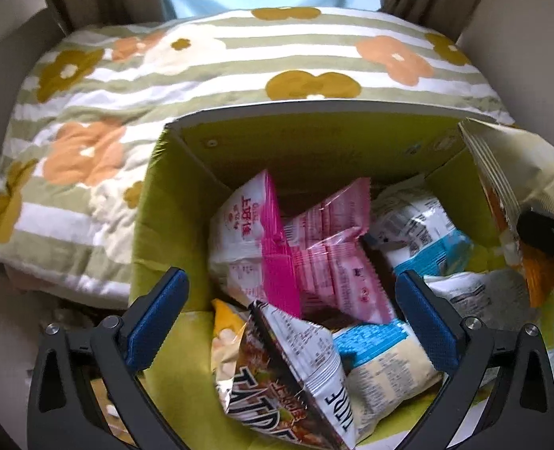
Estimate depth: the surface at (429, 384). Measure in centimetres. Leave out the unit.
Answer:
12
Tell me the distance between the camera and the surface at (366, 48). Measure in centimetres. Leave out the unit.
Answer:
62
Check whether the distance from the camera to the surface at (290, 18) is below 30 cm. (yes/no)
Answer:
No
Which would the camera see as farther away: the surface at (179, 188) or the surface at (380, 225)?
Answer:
surface at (380, 225)
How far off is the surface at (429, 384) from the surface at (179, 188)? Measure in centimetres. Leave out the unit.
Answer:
23
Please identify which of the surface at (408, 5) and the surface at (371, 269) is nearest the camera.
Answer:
surface at (371, 269)
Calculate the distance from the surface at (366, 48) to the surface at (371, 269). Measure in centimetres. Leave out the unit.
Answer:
79
